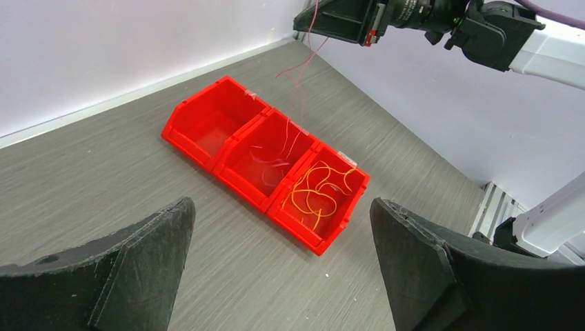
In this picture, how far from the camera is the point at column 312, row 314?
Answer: It's 474 mm away.
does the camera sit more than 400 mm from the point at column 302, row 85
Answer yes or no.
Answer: yes
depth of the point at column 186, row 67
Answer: The point at column 186, row 67 sits about 704 mm away.
